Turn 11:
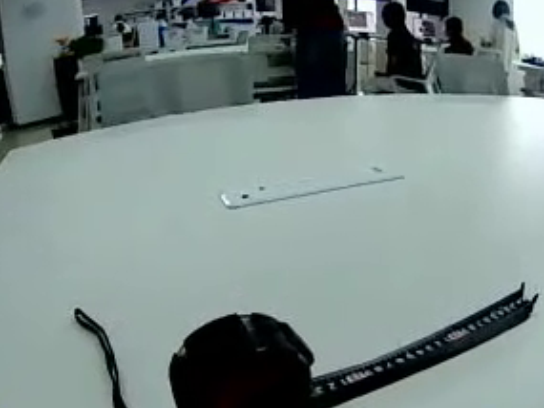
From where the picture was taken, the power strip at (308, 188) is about 0.59 m away.
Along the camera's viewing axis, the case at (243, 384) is 0.20 m out.
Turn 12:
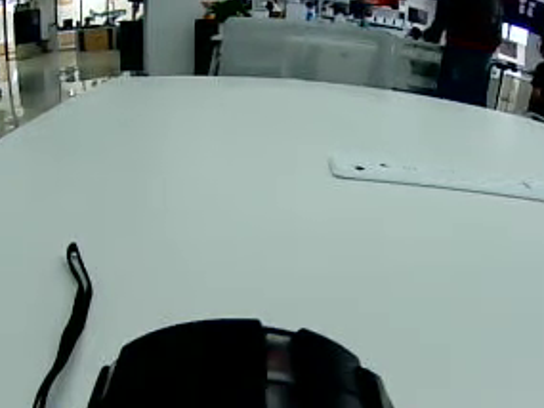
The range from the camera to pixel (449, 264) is 0.27 m.
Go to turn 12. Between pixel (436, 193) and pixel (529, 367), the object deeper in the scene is pixel (436, 193).
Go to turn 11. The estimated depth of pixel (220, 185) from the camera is 0.61 m.
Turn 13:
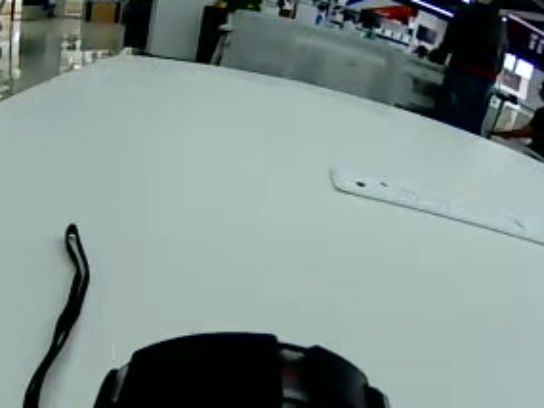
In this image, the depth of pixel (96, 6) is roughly 5.00 m.
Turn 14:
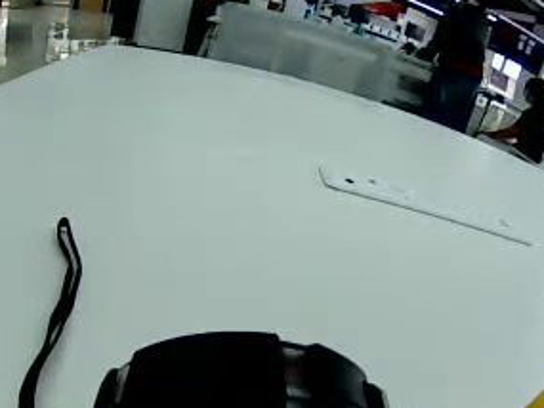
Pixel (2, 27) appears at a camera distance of 3.98 m.
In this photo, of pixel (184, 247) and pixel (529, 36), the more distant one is pixel (529, 36).
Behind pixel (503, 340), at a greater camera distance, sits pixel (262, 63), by 0.73 m.
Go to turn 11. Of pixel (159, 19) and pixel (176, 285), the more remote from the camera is pixel (159, 19).
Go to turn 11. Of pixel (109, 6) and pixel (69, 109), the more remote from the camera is pixel (109, 6).
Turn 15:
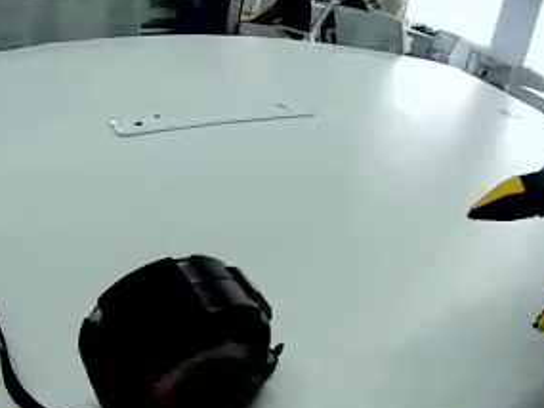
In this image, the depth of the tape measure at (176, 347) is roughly 0.14 m.
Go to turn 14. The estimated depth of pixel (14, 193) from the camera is 0.26 m.
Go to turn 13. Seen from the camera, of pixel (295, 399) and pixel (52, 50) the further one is pixel (52, 50).
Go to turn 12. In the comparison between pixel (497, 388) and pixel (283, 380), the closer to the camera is pixel (283, 380).
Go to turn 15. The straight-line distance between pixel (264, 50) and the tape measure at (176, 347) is 1.00 m.
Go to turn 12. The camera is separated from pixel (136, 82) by 0.85 m.
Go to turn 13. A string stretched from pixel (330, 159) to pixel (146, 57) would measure 0.62 m.
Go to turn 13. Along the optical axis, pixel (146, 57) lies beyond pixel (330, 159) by 0.40 m.
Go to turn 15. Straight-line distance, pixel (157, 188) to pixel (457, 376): 0.30 m.
